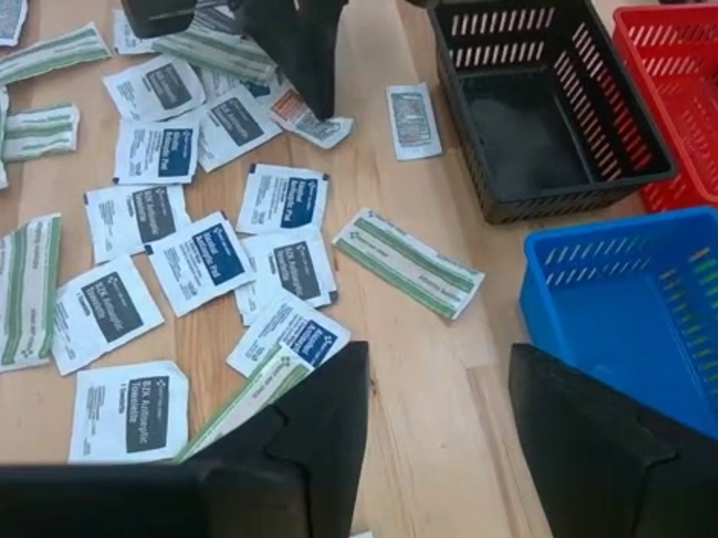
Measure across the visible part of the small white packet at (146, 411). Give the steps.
Actual size ≈ 5.6 cm
Endpoints: (74, 413), (187, 411)
Size in pixels = sqrt((187 - 74)^2 + (413 - 411)^2) = 113 px
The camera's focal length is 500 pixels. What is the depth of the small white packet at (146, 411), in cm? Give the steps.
Depth = focal length * actual size / size in pixels = 500 * 5.6 / 113 = 24.8 cm
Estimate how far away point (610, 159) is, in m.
0.321
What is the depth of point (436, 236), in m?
0.310
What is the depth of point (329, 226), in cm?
30.7
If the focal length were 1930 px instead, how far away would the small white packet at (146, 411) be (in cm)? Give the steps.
Depth = focal length * actual size / size in pixels = 1930 * 5.6 / 113 = 95.6 cm
